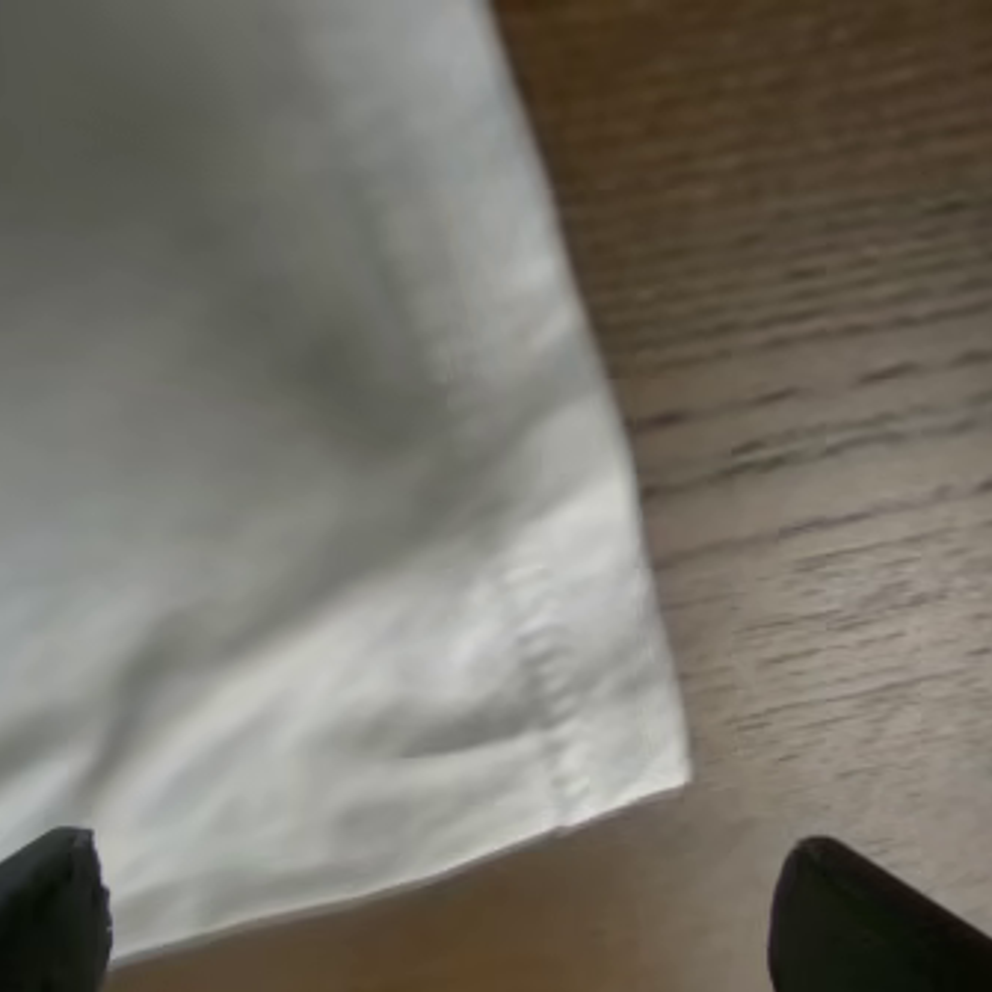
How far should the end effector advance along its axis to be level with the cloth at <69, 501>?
About 4.1 cm, forward only.

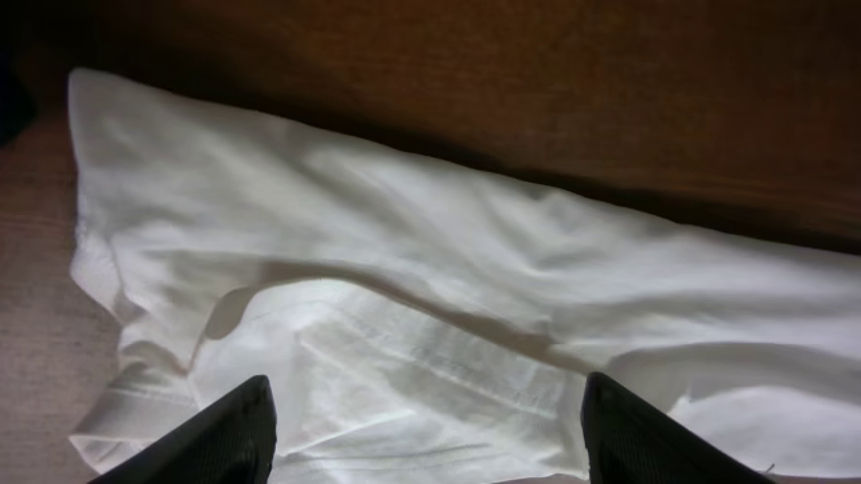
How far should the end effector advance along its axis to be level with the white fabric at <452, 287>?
About 8.6 cm, forward only.

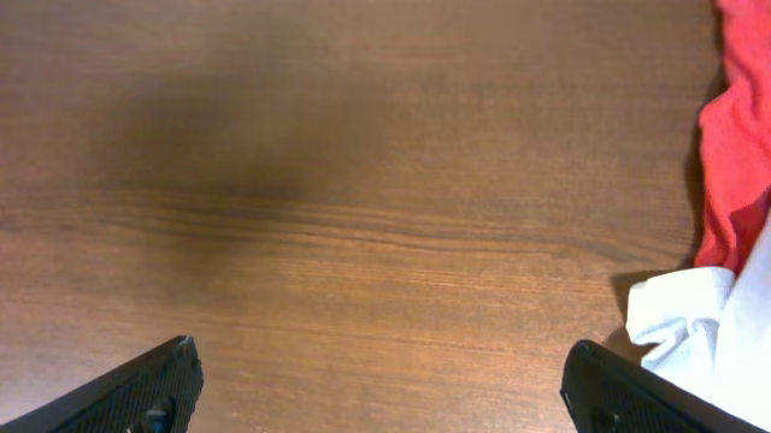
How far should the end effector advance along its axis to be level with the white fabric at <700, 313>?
About 14.8 cm, forward only.

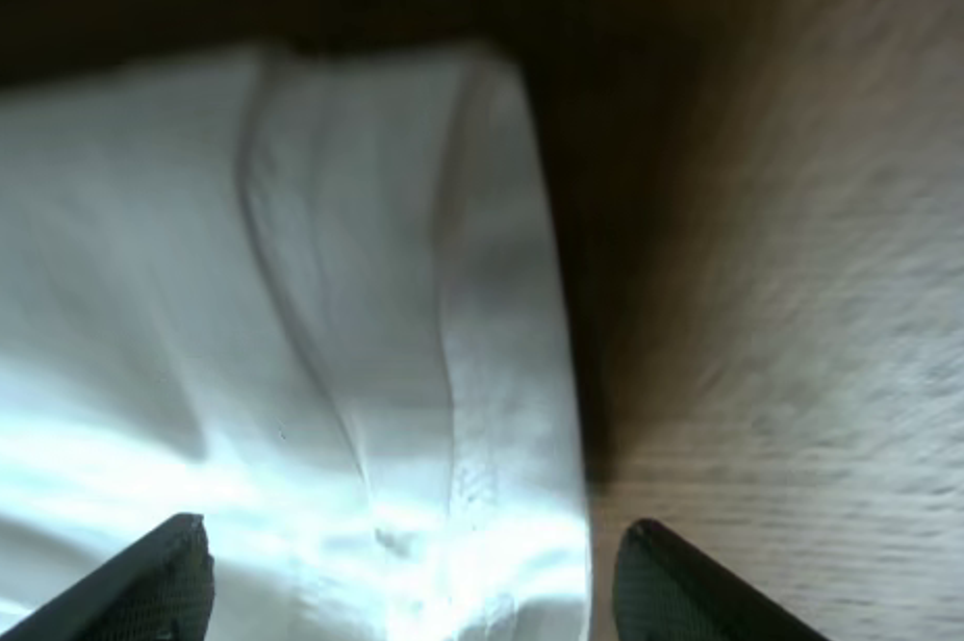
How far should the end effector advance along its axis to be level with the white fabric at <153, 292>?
About 2.8 cm, forward only.

